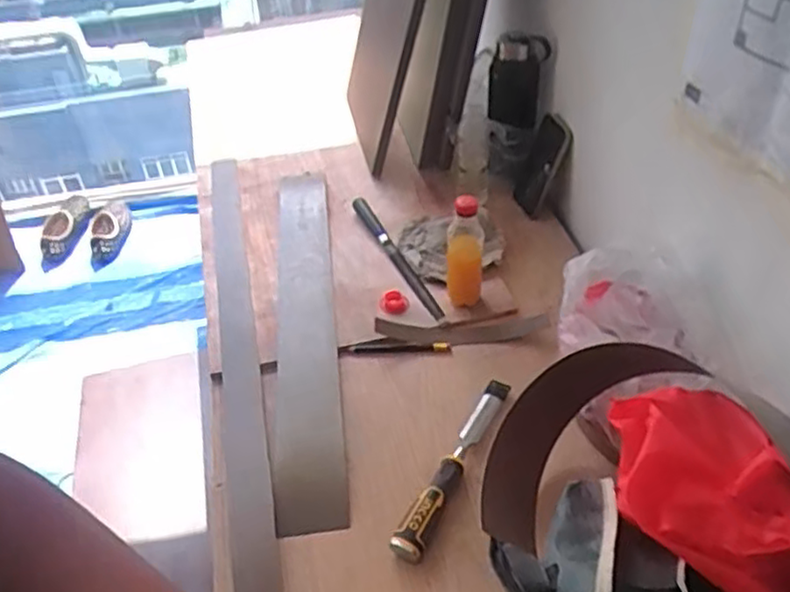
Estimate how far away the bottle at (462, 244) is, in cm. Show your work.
Endpoints: (466, 193), (462, 307)
Real size ≈ 16.1 cm
Size in pixels = sqrt((466 - 462)^2 + (307 - 193)^2) = 114 px
Focal length ≈ 700 px
Depth = focal length * real size / size in pixels = 700 * 16.1 / 114 = 98.9 cm
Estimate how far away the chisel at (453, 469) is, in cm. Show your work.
Endpoints: (496, 380), (400, 558)
Real size ≈ 24.2 cm
Size in pixels = sqrt((496 - 400)^2 + (558 - 380)^2) = 202 px
Depth = focal length * real size / size in pixels = 700 * 24.2 / 202 = 83.9 cm
